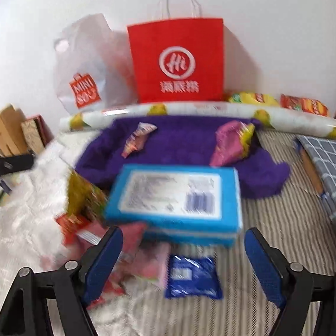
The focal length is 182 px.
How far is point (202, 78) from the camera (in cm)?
39.3
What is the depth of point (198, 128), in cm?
40.8
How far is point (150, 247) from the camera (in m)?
0.209
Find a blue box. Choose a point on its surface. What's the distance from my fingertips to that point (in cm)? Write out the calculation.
Where the fingertips would meet: pixel (185, 230), depth ≈ 12.9 cm
Blue box: pixel (177, 198), depth ≈ 20.4 cm
Forward = object depth − fingertip depth = 20.4 − 12.9 = 7.5 cm
Right of the fingertips ≈ -0.8 cm
Down from the fingertips ≈ -1.6 cm
Distance = √(forward² + right² + down²) = √(7.5² + (-0.8)² + (-1.6)²) = 7.7 cm
